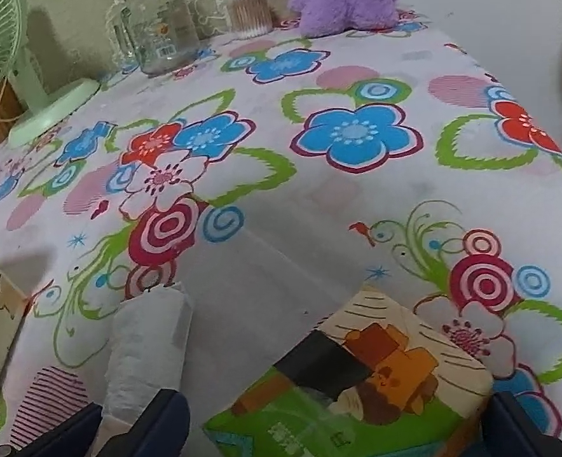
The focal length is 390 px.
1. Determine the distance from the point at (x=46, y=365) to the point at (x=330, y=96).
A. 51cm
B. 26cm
B. 26cm
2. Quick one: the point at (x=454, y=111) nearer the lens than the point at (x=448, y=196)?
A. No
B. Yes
A. No
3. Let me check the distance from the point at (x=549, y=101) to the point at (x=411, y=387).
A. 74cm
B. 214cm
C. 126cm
A. 74cm
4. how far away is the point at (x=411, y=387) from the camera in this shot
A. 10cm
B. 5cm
A. 10cm
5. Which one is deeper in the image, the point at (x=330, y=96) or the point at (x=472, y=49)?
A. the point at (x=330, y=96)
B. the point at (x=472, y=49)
B. the point at (x=472, y=49)
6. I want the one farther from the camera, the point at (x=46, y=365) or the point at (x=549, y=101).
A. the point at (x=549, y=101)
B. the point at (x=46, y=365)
A. the point at (x=549, y=101)
